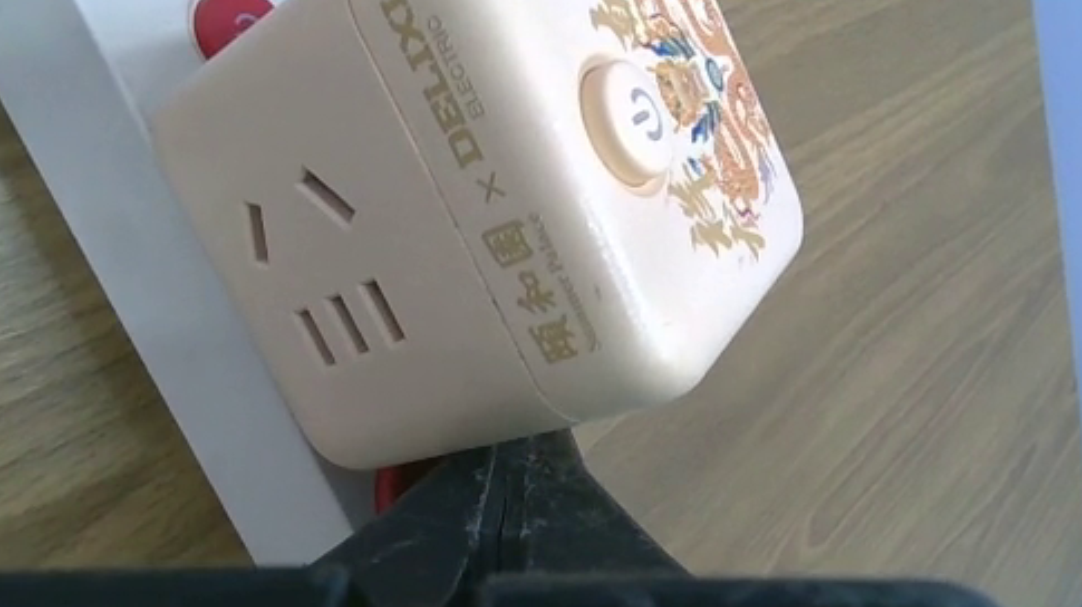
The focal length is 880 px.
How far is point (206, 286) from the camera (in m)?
0.114
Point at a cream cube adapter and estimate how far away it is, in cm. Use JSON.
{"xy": [482, 184], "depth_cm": 8.4}
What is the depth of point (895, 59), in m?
0.274
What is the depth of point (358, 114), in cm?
8.7
